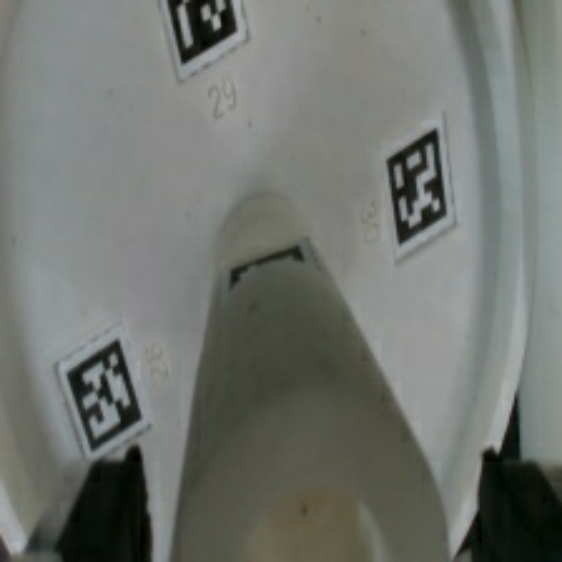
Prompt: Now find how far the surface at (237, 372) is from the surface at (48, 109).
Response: 0.100 m

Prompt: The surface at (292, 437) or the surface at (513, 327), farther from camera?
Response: the surface at (513, 327)

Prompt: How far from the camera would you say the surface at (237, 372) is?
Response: 0.061 m

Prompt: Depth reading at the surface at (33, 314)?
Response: 0.135 m

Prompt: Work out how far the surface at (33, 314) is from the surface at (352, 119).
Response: 0.115 m

